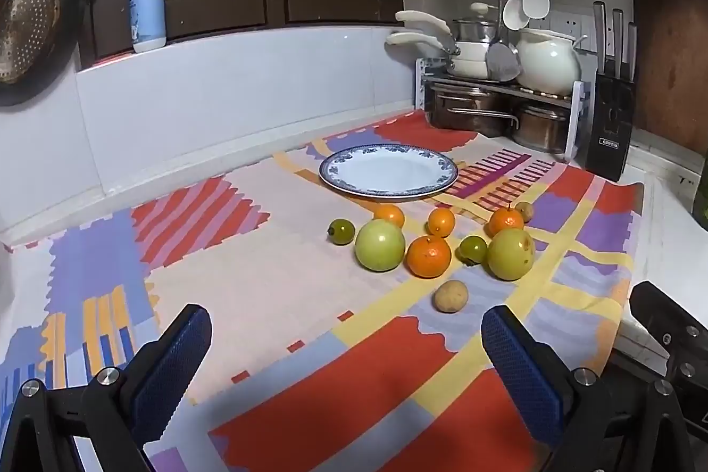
1. What width must the gripper clear to close on the small round fruit at 381,243 in millimetres? Roughly is fine.
Probably around 47mm.
2. For this image, determine the depth of the small round fruit at 381,243. (Unit: millimetres) Roughly is fine.
Its depth is about 300mm.
3. Is the plate or the large green fruit at 510,253 the nearer one?
the large green fruit
